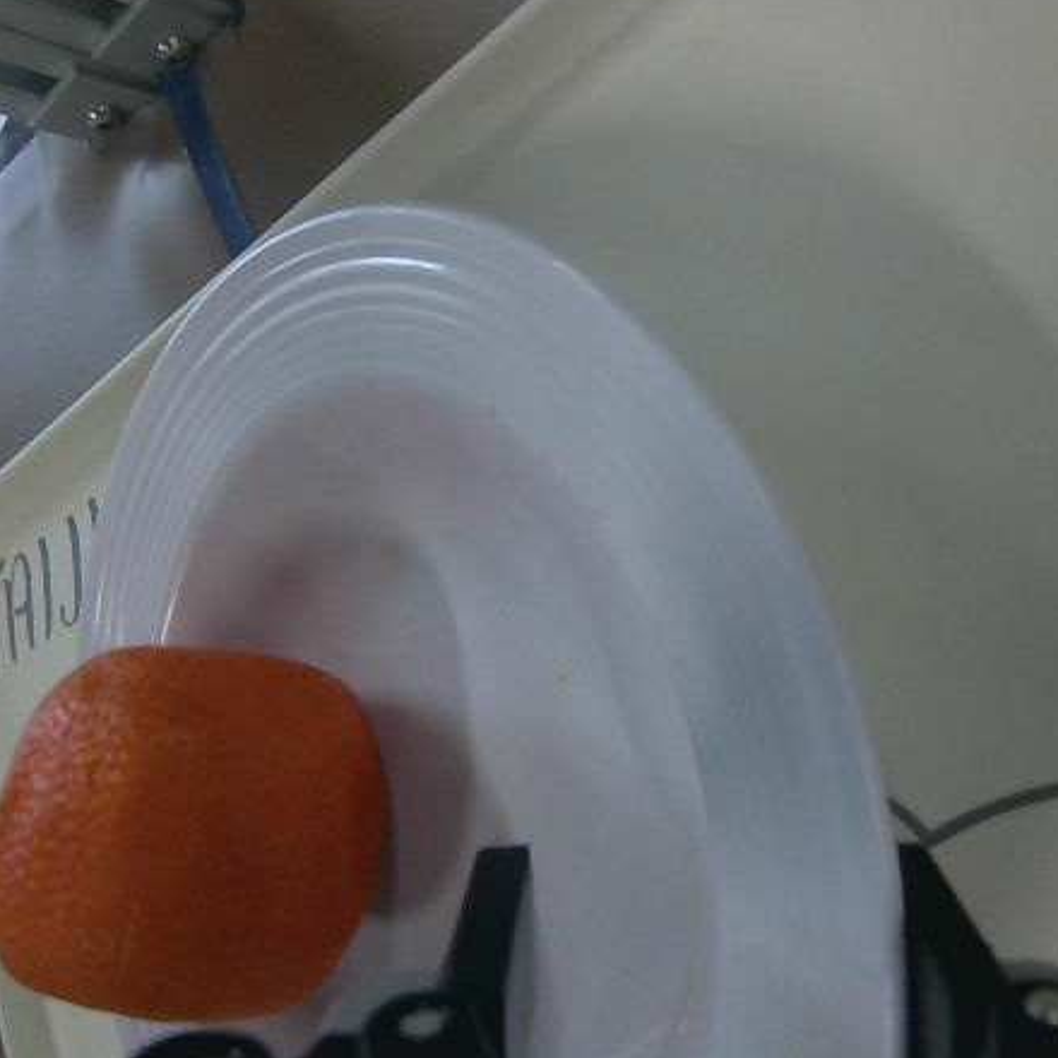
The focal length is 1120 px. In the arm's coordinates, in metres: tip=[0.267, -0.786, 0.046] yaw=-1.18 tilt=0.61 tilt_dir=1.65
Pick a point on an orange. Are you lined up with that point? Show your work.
Orange: at (191, 823)
Spot straight below the gripper: (698, 907)
Offset right in the picture ≈ -0.092 m
Offset up in the picture ≈ 0.005 m
Picture right, in the arm's axes = (cos(yaw), sin(yaw)) = (cos(-1.18), sin(-1.18)) = (0.381, -0.925)
Picture up, in the arm's axes = (-sin(yaw), cos(yaw)) = (0.925, 0.381)
Move = offset right × picture right + offset up × picture up = -0.092 × (0.381, -0.925) + 0.005 × (0.925, 0.381) = (-0.030, 0.087) m
New position = tip + move = (0.267, -0.786) + (-0.030, 0.087) = (0.237, -0.699) m
Distance to move = √((-0.030)² + 0.087²) = 0.092 m
Lined up (within 0.02 m)? 0.092 ≥ 0.02, so no
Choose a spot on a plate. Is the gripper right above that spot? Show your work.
Plate: at (414, 470)
Spot straight below the gripper: (698, 907)
Offset right in the picture ≈ -0.073 m
Offset up in the picture ≈ 0.069 m
Picture right, in the arm's axes = (cos(yaw), sin(yaw)) = (cos(-1.18), sin(-1.18)) = (0.381, -0.925)
Picture up, in the arm's axes = (-sin(yaw), cos(yaw)) = (0.925, 0.381)
Move = offset right × picture right + offset up × picture up = -0.073 × (0.381, -0.925) + 0.069 × (0.925, 0.381) = (0.036, 0.094) m
New position = tip + move = (0.267, -0.786) + (0.036, 0.094) = (0.303, -0.692) m
Distance to move = √(0.036² + 0.094²) = 0.101 m
Lined up (within 0.02 m)? 0.101 ≥ 0.02, so no
